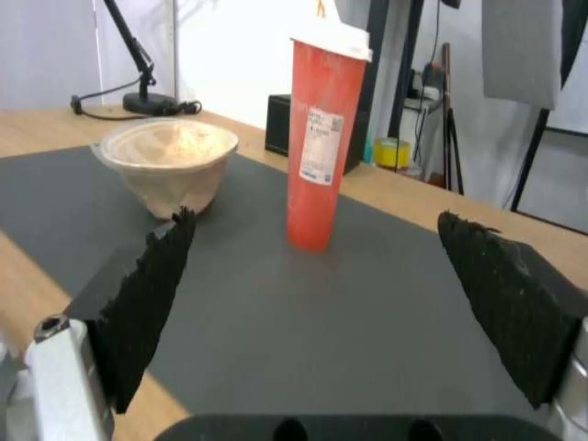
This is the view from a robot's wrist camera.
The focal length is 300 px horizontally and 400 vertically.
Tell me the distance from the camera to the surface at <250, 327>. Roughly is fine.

259 mm

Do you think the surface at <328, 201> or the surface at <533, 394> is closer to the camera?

The surface at <533, 394>

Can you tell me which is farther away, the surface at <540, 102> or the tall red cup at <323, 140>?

The surface at <540, 102>

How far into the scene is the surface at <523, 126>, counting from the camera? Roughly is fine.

2133 mm

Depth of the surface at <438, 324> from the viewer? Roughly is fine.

293 mm

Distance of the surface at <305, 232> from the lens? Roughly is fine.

359 mm

